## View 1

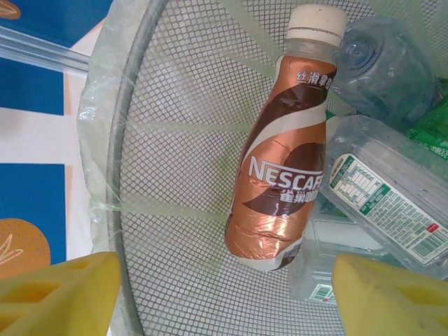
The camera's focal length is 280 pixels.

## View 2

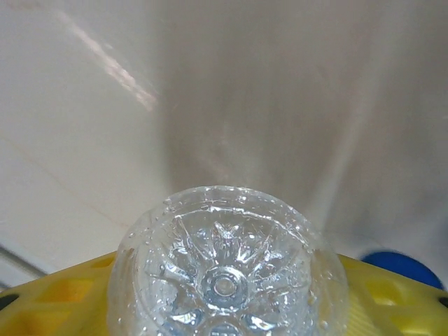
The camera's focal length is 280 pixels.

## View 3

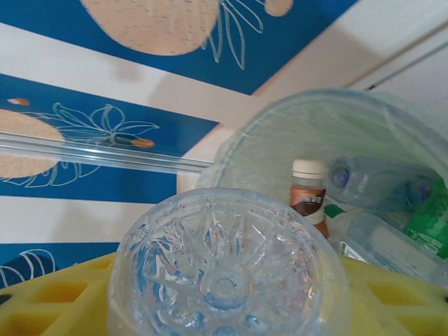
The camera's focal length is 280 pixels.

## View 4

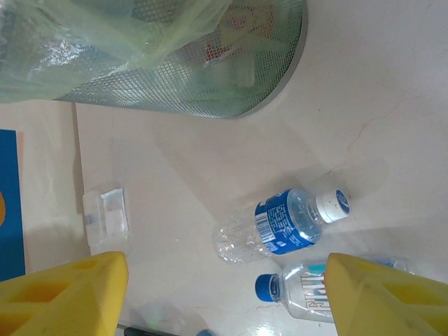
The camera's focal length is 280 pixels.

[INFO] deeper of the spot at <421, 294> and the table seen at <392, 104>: table seen at <392, 104>
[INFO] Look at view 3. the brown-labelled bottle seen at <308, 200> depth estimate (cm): 27.2
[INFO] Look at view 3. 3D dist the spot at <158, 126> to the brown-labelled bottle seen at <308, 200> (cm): 46.0
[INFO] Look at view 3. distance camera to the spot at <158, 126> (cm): 64.5
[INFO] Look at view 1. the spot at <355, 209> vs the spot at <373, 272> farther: spot at <355, 209>
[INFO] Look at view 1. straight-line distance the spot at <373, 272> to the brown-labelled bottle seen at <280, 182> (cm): 8.8
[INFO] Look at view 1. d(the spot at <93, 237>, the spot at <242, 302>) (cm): 10.9
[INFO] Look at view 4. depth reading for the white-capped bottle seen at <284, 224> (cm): 27.4
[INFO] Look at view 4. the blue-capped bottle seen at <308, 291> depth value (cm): 26.7
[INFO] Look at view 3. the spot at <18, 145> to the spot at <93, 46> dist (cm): 41.6
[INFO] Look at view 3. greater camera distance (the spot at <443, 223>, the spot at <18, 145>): spot at <18, 145>
